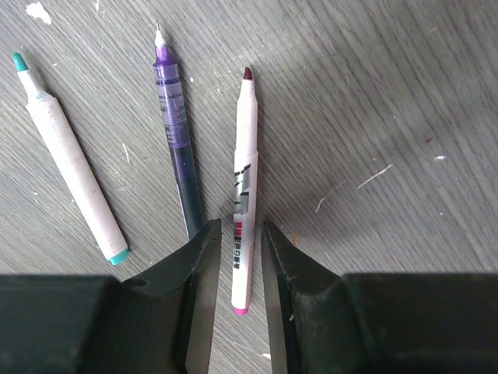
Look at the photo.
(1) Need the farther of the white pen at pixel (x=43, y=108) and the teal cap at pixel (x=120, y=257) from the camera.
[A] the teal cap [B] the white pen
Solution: A
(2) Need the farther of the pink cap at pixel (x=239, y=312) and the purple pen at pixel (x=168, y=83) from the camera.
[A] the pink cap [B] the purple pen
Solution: A
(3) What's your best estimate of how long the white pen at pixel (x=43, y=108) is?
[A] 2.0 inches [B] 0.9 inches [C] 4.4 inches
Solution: C
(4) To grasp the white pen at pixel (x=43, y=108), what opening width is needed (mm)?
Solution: 13 millimetres
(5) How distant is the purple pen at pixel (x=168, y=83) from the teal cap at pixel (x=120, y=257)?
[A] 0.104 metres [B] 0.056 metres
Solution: A
